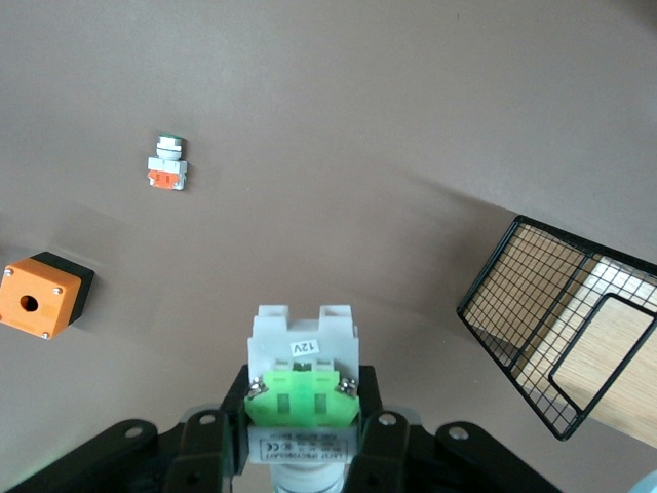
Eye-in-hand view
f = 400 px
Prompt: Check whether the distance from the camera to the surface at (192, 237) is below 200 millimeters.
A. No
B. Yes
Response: A.

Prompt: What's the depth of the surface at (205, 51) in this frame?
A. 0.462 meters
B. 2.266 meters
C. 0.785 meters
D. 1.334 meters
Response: A.

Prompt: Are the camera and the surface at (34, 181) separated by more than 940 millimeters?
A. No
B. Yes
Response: A.

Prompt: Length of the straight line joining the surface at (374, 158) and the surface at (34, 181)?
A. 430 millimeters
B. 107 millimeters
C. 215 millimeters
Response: A.

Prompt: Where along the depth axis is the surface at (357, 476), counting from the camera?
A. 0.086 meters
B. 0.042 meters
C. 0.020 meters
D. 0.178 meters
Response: A.

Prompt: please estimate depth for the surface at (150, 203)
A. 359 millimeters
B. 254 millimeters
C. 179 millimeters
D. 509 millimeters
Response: D.

